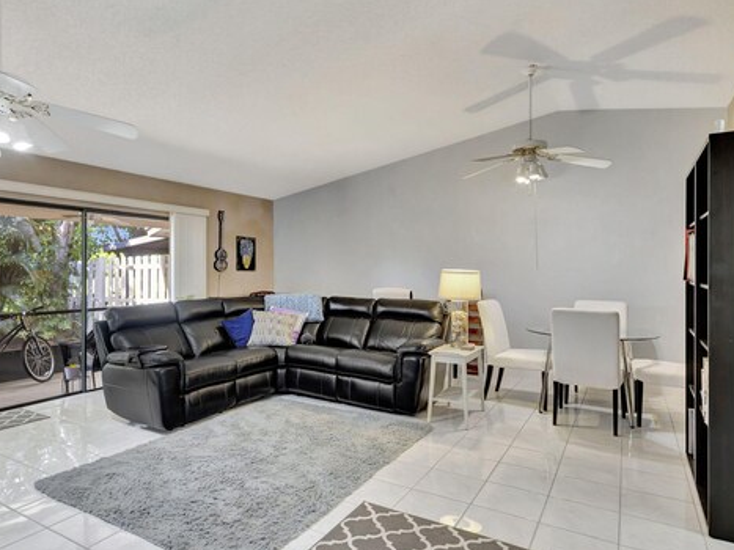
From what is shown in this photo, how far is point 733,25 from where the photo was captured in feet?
11.5

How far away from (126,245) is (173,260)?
572 millimetres

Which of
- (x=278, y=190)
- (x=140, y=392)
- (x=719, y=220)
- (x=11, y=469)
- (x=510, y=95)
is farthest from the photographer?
(x=278, y=190)

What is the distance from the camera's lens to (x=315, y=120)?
481 centimetres

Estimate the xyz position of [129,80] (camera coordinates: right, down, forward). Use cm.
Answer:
(-170, -139, 339)

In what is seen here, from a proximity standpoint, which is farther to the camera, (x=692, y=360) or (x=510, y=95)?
(x=510, y=95)

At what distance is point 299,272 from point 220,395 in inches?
139

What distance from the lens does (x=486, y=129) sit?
6088 mm

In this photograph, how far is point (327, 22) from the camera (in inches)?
122

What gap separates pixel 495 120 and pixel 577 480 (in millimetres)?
3993

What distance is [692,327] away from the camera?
336cm

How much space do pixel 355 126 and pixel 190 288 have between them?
2969mm

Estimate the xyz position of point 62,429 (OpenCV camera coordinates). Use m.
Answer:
(-2.39, 1.21, 3.78)

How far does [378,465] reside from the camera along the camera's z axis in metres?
3.26

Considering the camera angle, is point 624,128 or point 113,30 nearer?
point 113,30

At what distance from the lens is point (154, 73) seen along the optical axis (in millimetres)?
3361

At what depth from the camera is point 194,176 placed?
6005 millimetres

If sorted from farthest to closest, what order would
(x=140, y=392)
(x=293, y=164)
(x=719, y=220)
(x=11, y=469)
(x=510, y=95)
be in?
(x=293, y=164) > (x=510, y=95) > (x=140, y=392) > (x=11, y=469) > (x=719, y=220)

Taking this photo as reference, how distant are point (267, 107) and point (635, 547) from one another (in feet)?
12.8

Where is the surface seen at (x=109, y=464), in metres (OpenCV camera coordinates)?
(-1.64, 1.20, 3.11)

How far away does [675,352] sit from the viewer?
5.56 m

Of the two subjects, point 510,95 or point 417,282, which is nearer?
point 510,95

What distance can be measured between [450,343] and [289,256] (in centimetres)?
368
